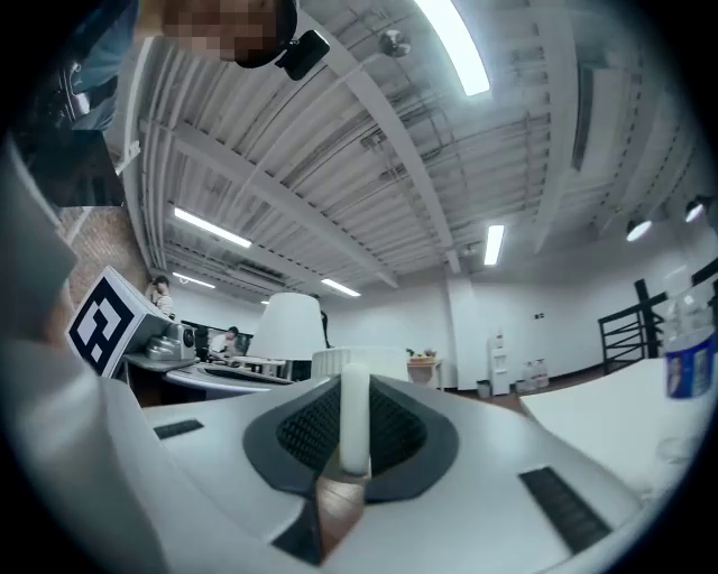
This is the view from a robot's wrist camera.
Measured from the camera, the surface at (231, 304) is 395.2cm away.
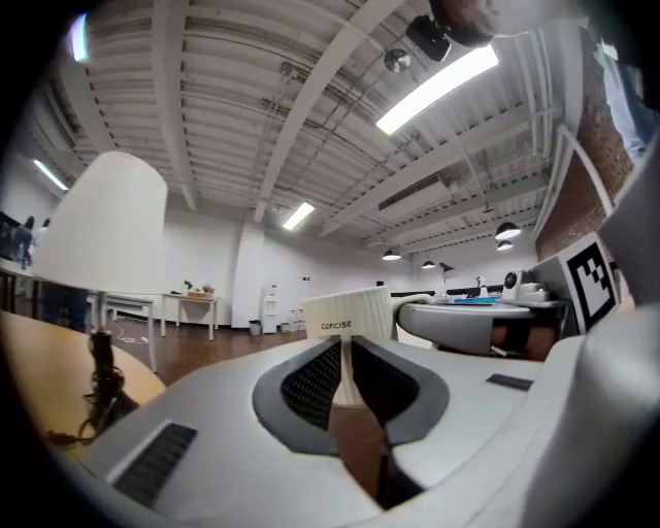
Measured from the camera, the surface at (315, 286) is 389.4cm away.
